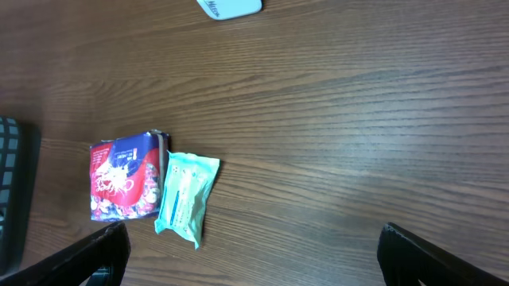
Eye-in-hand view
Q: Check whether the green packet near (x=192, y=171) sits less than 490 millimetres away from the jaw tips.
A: yes
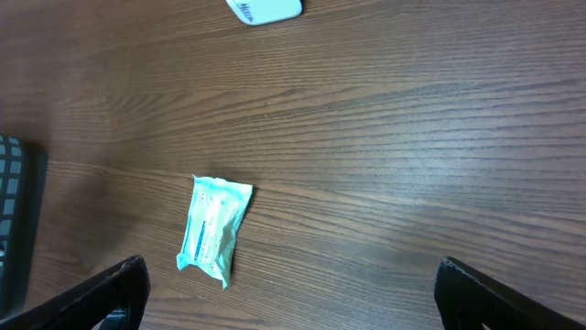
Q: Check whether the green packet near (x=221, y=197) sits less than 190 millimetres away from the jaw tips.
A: no
